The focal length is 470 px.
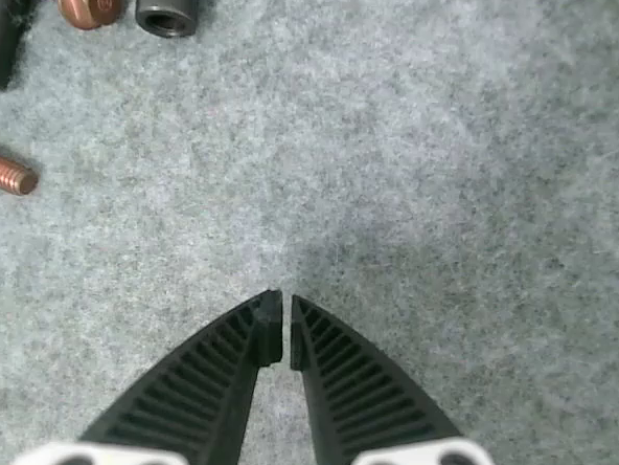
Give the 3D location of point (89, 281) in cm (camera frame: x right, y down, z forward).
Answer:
(-6.9, 1.5, 15.1)

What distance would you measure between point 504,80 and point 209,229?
0.097 meters

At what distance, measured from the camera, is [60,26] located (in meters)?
0.159

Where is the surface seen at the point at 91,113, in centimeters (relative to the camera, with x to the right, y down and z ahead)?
(-7.1, -3.9, 15.5)

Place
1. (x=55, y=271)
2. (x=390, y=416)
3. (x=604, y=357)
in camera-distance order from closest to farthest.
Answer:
1. (x=390, y=416)
2. (x=604, y=357)
3. (x=55, y=271)

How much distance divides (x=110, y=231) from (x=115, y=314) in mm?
26

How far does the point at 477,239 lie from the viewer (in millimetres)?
132

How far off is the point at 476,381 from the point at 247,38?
0.399ft

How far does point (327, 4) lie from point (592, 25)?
0.248 feet

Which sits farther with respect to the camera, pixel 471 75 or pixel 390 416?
pixel 471 75

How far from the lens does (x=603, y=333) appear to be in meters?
0.125

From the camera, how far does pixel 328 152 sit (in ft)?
0.461

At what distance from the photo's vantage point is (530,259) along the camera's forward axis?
12.9 centimetres

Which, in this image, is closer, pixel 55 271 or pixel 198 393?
pixel 198 393

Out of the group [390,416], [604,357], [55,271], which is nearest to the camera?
[390,416]

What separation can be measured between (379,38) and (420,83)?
0.061 ft

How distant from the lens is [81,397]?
0.149 meters

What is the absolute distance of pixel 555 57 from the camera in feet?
0.430

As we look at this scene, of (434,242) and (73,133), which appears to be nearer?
(434,242)

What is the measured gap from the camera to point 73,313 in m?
0.151

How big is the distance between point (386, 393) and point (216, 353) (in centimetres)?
3.8

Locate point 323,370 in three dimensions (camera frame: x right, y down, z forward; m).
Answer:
(0.003, 0.030, 0.102)

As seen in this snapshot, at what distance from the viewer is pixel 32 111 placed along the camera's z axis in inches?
6.24
